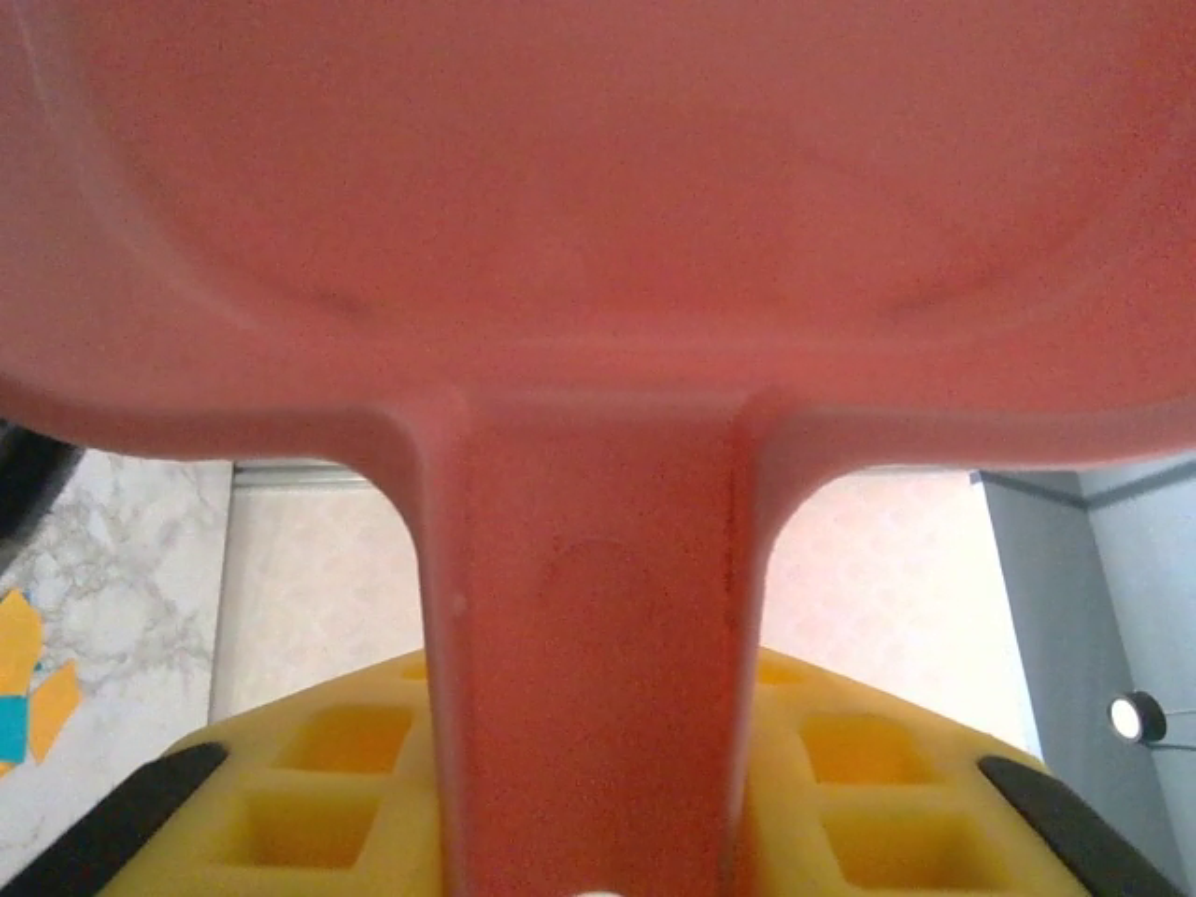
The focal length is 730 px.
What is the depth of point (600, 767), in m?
0.064
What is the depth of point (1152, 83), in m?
0.072
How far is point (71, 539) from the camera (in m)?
0.524
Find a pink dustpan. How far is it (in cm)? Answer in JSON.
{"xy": [604, 275], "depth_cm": 8.0}
